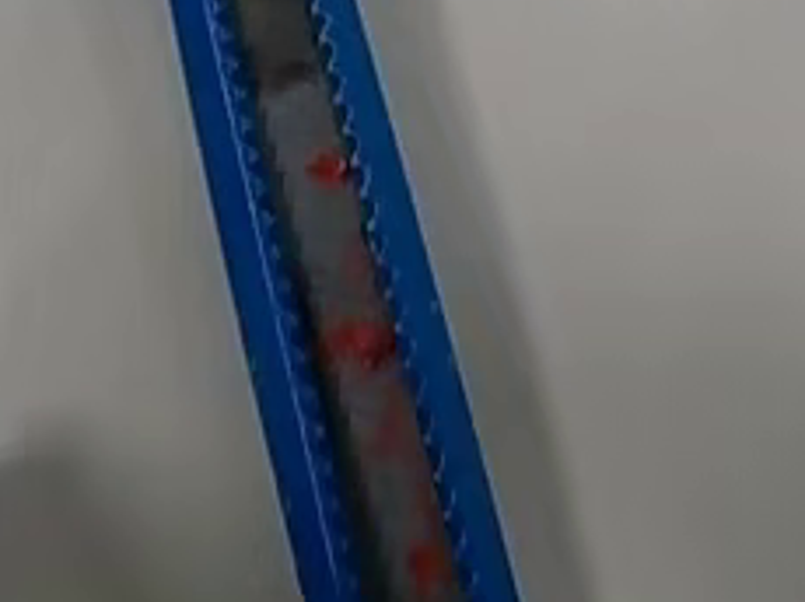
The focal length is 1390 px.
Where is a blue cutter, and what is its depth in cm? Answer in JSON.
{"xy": [355, 383], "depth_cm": 10.5}
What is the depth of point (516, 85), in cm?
12.1
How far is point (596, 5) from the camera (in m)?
0.12
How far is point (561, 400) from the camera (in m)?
0.11
